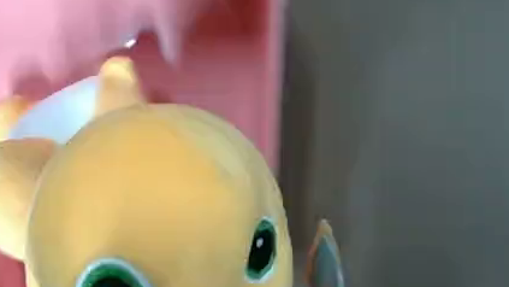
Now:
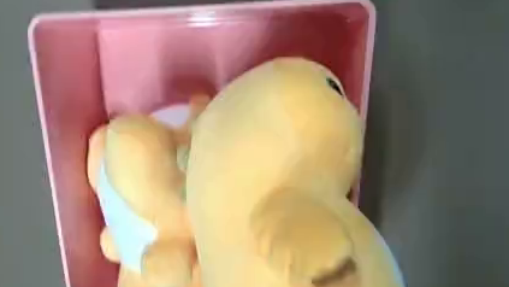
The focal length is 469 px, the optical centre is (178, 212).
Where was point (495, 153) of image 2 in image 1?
[432, 113]
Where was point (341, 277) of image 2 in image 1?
out of view
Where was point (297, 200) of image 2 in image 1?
hidden
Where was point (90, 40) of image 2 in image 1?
out of view
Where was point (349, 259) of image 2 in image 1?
out of view
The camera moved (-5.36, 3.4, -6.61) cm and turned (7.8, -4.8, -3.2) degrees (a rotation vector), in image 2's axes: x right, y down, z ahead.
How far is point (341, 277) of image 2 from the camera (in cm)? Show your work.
In image 1: out of view, so can't triangulate
Depth by eye ~ 23.5 cm
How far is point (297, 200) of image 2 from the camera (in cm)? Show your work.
In image 1: hidden, so can't triangulate
Depth by eye ~ 25.9 cm
